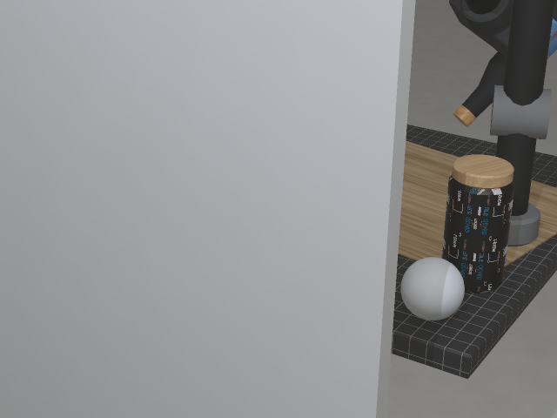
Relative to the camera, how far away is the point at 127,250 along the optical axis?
2.884 feet

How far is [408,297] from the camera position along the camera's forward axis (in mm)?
1048

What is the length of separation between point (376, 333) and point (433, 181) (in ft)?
2.212

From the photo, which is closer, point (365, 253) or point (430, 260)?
point (365, 253)

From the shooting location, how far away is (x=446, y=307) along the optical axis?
1.038m

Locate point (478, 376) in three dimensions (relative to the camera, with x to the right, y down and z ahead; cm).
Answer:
(40.4, 33.9, 204.1)

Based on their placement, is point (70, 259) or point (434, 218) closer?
point (70, 259)

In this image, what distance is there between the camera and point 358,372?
0.786m

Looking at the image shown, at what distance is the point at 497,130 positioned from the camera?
1181 mm

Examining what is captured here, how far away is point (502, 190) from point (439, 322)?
0.510 feet

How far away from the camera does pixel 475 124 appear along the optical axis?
3400 millimetres

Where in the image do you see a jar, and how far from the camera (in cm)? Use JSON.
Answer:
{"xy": [479, 219], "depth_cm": 107.7}

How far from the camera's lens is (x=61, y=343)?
0.976 metres

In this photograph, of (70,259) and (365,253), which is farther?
(70,259)

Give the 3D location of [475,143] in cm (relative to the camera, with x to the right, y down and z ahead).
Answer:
(30.3, -10.1, 155.2)

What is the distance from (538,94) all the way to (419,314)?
12.06 inches

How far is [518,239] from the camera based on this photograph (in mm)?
1219

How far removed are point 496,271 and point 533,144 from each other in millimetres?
179
